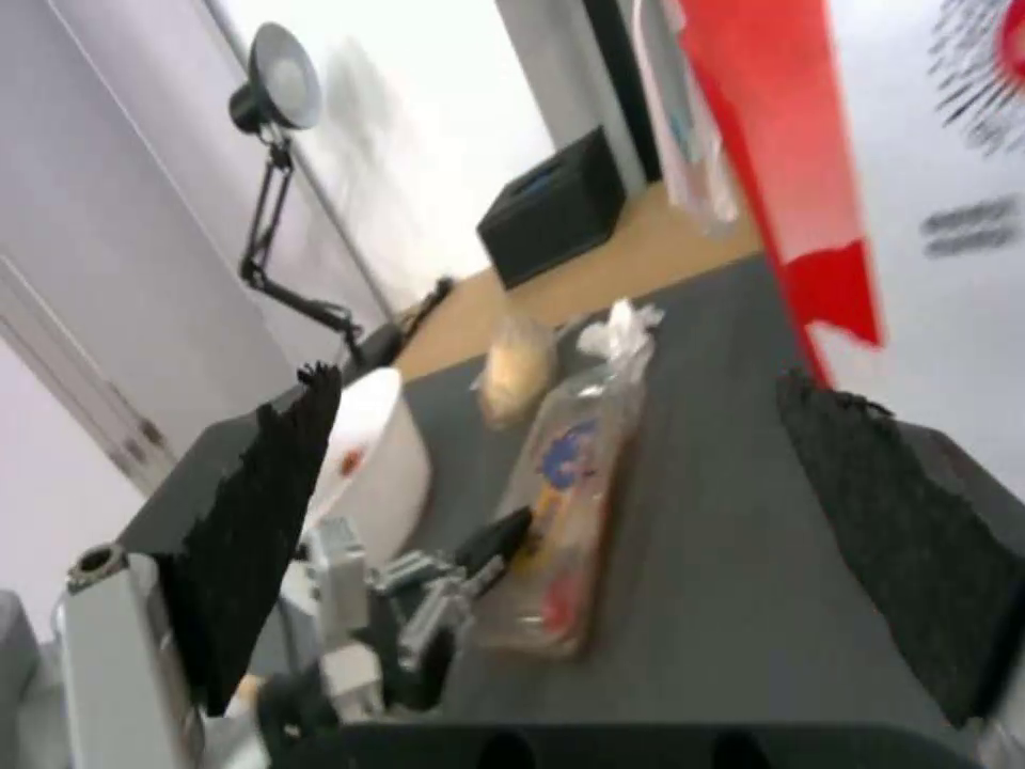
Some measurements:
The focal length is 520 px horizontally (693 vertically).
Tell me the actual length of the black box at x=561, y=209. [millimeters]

roughly 227 mm

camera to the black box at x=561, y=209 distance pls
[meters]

roughly 0.764 m

